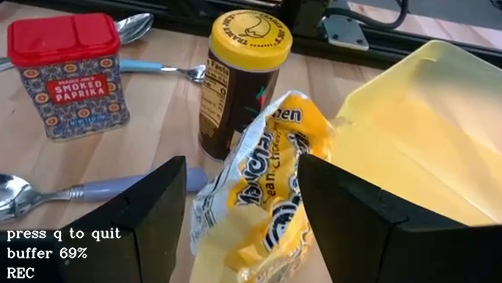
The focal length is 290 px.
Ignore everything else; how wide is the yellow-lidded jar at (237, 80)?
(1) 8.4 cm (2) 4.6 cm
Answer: 2
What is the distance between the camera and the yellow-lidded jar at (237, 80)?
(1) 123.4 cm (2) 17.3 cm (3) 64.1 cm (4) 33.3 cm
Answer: 2
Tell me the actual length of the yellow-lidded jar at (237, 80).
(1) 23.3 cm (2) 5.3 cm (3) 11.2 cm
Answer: 3
